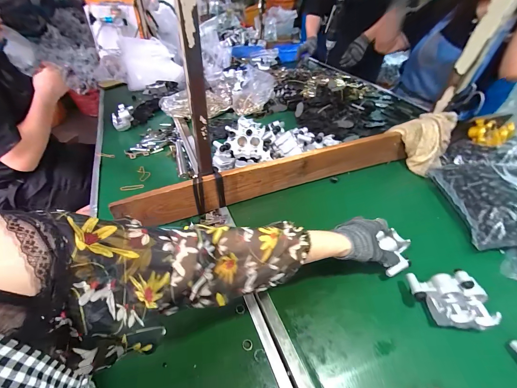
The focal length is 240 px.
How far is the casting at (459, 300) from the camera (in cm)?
39.0
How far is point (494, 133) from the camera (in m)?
0.625
